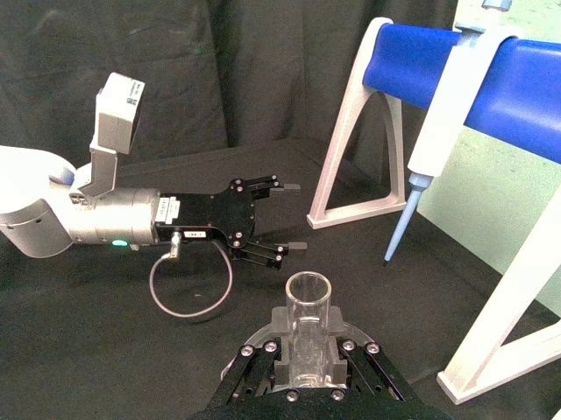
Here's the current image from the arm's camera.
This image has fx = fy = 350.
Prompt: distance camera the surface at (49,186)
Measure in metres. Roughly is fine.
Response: about 0.31 metres

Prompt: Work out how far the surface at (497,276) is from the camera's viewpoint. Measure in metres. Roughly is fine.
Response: about 0.42 metres

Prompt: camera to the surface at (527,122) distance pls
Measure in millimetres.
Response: about 241 millimetres

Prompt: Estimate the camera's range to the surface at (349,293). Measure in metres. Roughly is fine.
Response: about 0.41 metres

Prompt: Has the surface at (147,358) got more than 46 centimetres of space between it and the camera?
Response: no

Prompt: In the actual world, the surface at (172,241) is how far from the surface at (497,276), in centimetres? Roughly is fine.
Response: about 38 centimetres

